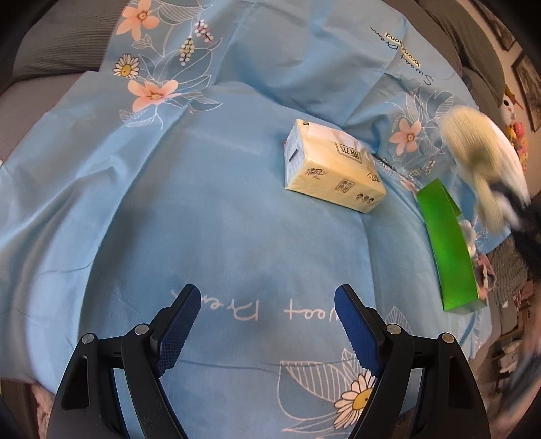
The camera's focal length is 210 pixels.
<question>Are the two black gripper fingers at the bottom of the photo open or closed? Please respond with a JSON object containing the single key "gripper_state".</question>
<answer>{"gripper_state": "open"}</answer>
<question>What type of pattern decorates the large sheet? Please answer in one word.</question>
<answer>Floral</answer>
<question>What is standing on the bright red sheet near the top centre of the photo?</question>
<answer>The sheet is blue rather than red, and a small cream-coloured box with printed markings is on it.</answer>
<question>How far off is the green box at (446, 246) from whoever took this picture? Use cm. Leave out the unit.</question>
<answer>29.1</answer>
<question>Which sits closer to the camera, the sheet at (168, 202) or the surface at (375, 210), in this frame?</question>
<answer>sheet at (168, 202)</answer>
